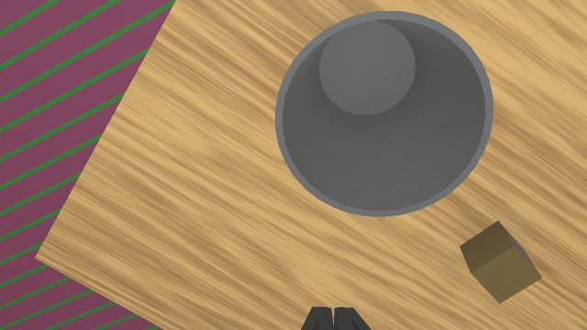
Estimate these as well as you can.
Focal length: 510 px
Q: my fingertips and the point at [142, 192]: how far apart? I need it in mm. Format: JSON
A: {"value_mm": 244}
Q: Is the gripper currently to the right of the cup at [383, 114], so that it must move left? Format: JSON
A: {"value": false}
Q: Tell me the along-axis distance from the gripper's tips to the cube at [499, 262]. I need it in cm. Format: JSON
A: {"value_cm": 17.5}
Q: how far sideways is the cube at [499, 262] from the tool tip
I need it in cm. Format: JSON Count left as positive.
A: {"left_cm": -11.3}
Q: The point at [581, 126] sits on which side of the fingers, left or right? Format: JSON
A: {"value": "right"}
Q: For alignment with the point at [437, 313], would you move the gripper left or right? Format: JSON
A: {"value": "right"}
